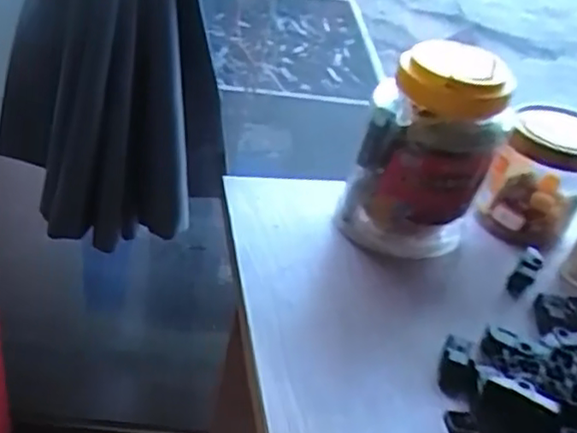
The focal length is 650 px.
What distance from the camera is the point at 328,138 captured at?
1.207 metres

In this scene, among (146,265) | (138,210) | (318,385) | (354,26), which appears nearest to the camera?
(318,385)

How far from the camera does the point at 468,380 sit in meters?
0.499

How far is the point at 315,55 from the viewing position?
149.1 cm

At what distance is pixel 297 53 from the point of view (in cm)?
142.0

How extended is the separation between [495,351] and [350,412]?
0.421 ft

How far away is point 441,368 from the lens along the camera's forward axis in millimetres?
511

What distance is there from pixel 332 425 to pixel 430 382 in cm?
8.8

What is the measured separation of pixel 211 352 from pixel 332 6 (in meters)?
0.845

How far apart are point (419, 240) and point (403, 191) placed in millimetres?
67

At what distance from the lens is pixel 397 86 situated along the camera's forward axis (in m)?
0.564

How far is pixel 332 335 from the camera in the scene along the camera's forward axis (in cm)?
52.9

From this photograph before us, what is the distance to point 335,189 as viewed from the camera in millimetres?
665

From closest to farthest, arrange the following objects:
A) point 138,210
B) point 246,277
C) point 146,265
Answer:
point 246,277 < point 138,210 < point 146,265

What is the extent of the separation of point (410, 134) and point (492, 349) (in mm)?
174

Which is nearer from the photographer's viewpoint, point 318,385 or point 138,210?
point 318,385

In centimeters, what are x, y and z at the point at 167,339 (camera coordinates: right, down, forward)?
(-25.6, 25.8, 134.9)

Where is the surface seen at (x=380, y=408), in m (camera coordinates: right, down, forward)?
(0.060, 0.134, 0.480)

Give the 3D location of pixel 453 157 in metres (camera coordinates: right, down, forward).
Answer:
(0.126, -0.047, 0.559)

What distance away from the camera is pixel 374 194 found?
1.950ft

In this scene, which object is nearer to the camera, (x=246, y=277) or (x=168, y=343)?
(x=246, y=277)

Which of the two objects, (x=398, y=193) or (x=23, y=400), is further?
(x=23, y=400)

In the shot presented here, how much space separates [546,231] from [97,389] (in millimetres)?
1002
